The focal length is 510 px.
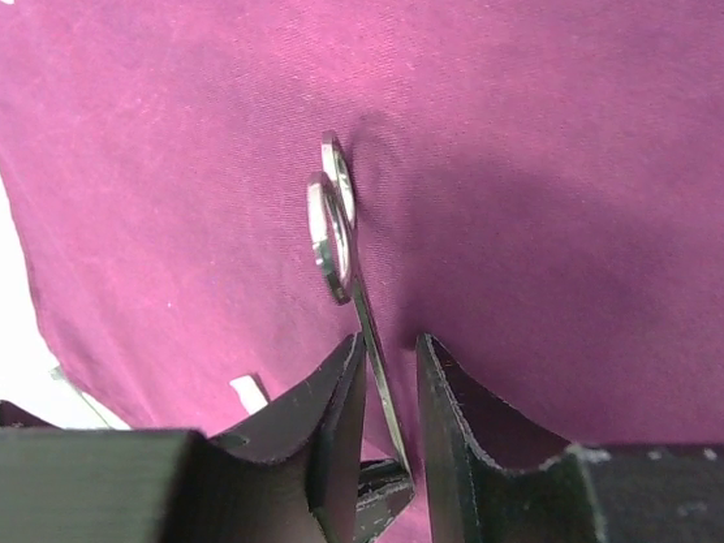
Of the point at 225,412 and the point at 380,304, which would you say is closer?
the point at 380,304

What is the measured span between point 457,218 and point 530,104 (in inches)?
1.24

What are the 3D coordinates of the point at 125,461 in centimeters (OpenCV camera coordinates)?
(-1.5, 1.2, 3.3)

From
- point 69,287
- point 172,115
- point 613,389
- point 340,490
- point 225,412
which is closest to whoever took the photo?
point 340,490

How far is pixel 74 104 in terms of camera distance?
0.23m

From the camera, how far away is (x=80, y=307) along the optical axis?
0.34 meters

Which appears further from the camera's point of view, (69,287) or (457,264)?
(69,287)

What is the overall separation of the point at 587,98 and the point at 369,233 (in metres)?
0.07

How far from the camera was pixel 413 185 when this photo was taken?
0.13m

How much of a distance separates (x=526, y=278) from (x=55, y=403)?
0.57 meters

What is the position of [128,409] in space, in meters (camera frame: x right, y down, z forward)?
(-0.159, 0.094, 0.356)

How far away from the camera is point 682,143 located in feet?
0.28

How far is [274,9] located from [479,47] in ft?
0.20

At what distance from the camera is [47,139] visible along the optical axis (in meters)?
0.27

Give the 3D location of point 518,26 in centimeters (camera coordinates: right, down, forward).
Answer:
(3.0, -4.6, 9.5)

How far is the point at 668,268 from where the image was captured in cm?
9.3

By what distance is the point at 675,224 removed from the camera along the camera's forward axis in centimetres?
9.0

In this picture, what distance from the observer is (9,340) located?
475 mm

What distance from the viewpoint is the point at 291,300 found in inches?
7.13

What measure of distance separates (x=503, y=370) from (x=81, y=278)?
0.28 metres

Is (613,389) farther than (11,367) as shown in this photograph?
No

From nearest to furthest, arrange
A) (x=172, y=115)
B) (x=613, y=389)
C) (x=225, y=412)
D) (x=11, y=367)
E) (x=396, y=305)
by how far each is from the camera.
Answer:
(x=613, y=389), (x=396, y=305), (x=172, y=115), (x=225, y=412), (x=11, y=367)

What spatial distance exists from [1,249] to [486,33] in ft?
1.49
